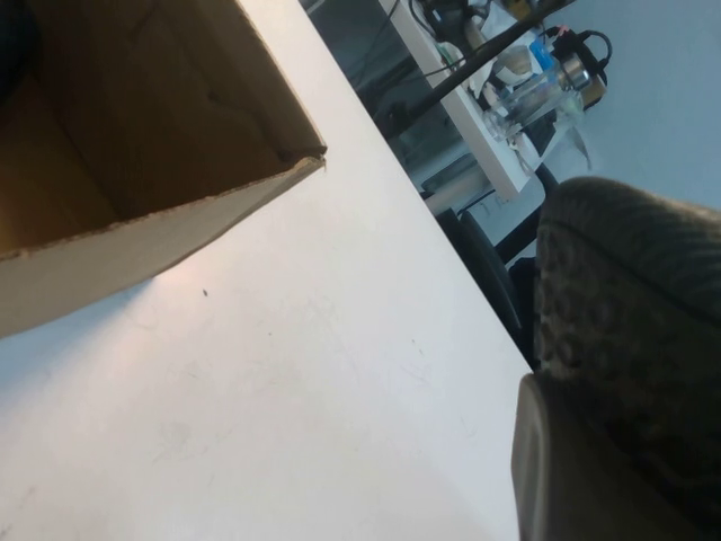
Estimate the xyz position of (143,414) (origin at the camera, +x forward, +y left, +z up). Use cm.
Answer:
(32.8, 10.2, -6.1)

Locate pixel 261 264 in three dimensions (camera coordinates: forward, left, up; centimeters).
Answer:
(46.0, 6.4, 1.4)

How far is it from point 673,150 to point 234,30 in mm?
2125

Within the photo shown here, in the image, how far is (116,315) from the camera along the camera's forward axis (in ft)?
1.130

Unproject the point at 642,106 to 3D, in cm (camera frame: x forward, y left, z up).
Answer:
(214.0, -88.7, 55.7)

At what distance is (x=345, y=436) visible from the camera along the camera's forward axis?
17.36 inches

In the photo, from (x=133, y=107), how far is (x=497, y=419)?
430 millimetres

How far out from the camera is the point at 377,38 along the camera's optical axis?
1.840 metres

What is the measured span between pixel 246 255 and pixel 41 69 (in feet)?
0.519

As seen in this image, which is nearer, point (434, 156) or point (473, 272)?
point (473, 272)

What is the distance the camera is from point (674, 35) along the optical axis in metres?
2.060

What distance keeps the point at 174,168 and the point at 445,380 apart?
1.065 ft

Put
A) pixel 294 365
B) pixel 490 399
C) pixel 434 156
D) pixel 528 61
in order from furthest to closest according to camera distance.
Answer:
pixel 434 156
pixel 528 61
pixel 490 399
pixel 294 365

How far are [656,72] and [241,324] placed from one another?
2.067 meters

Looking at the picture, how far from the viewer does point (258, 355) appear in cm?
41.2

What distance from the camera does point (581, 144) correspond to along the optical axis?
87.36 inches

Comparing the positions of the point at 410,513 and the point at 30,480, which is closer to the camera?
the point at 30,480

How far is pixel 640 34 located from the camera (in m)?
2.092

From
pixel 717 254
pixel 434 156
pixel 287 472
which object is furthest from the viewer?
pixel 434 156

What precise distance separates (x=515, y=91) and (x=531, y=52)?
0.220m

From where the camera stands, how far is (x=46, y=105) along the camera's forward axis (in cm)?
37.0

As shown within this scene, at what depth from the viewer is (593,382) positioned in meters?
0.093
